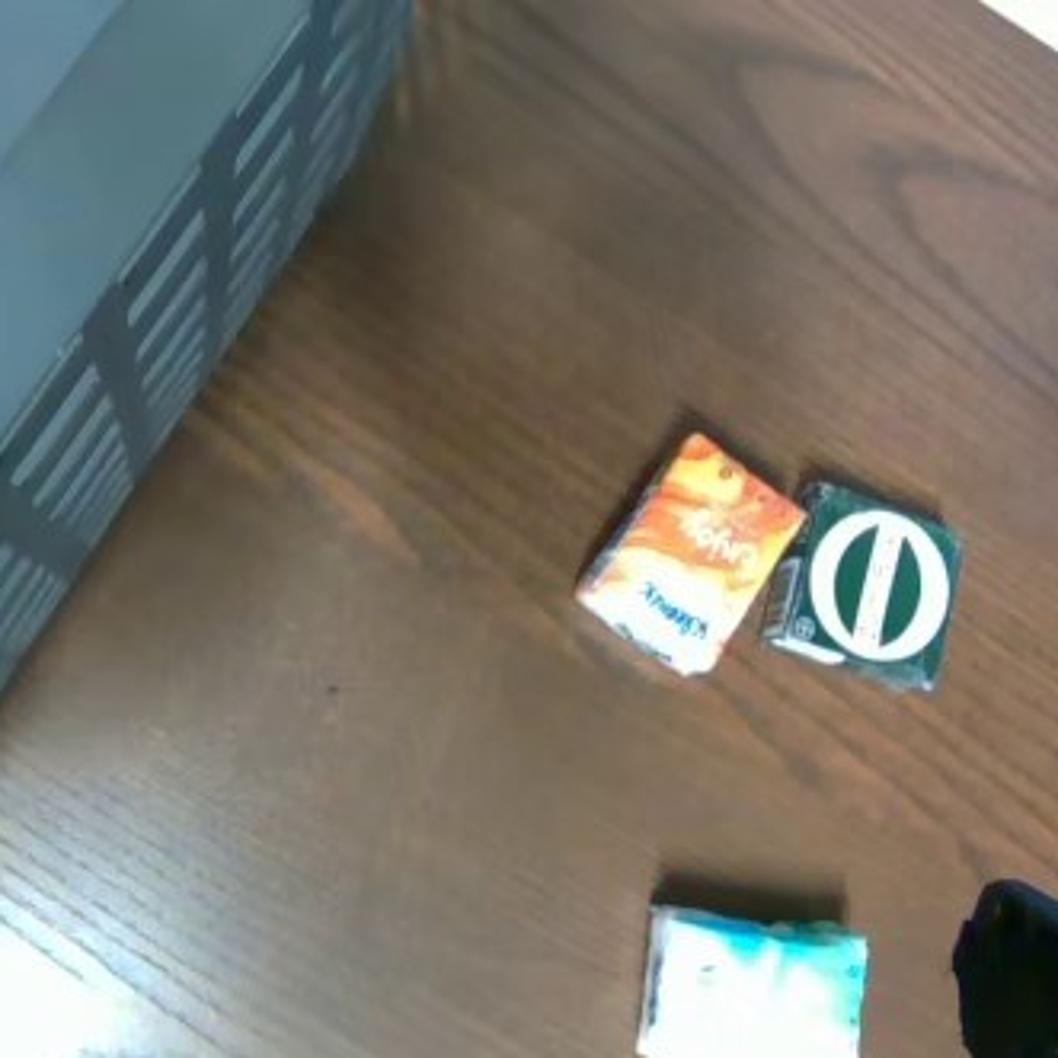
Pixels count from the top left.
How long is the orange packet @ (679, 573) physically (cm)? I'd put the orange packet @ (679, 573) at 7.5 cm.
